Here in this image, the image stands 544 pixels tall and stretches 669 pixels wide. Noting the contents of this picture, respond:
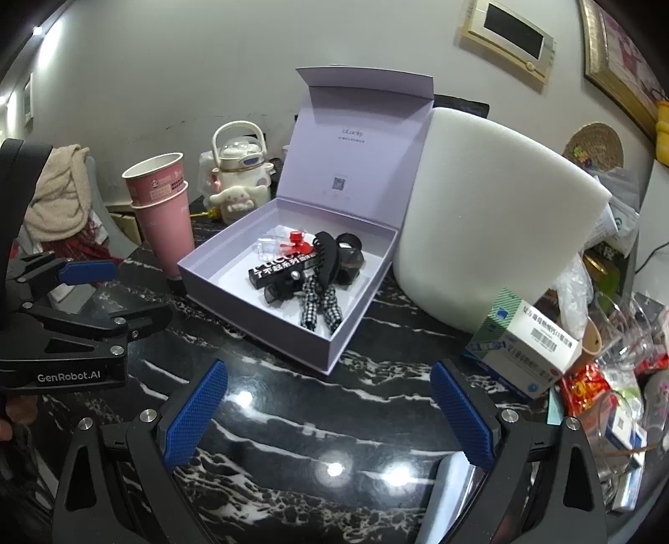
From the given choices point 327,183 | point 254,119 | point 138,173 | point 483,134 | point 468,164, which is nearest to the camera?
point 483,134

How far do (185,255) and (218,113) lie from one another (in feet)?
1.59

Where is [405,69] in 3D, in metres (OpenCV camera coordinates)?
(0.167, -0.476, 0.400)

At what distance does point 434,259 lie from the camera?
29.5 centimetres

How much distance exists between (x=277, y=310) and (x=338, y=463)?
7.54 inches

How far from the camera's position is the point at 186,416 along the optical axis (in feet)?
0.23

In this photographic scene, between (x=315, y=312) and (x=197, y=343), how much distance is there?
0.15m

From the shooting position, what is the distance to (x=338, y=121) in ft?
1.18

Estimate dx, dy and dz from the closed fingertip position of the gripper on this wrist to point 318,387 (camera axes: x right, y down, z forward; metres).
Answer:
(-0.013, 0.066, 0.116)

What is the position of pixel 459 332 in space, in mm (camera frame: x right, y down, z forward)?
(170, 62, 304)

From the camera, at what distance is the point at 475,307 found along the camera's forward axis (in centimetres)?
27.5

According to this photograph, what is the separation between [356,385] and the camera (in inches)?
9.78

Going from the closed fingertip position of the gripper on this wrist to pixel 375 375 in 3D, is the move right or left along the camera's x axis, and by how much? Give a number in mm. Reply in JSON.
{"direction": "right", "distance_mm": 47}

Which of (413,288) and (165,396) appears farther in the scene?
(413,288)

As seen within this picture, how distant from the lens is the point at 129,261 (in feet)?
1.23

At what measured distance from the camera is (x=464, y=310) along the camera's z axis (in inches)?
11.27

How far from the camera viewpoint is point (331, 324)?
0.916ft

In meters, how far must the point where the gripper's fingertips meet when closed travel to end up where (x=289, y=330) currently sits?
0.12

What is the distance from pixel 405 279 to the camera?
34.5 centimetres

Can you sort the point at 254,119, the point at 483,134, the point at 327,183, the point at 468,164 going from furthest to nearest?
the point at 254,119
the point at 327,183
the point at 468,164
the point at 483,134

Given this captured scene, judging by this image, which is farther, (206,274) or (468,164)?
(206,274)

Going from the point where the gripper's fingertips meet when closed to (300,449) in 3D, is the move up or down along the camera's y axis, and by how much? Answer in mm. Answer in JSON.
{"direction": "down", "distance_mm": 110}

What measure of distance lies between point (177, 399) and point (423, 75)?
0.41 metres

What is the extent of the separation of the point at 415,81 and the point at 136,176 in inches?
15.30

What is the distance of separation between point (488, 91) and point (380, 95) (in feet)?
1.04

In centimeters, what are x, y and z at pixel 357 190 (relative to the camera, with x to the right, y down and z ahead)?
(4.2, -14.6, 37.5)

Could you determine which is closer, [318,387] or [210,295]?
[318,387]
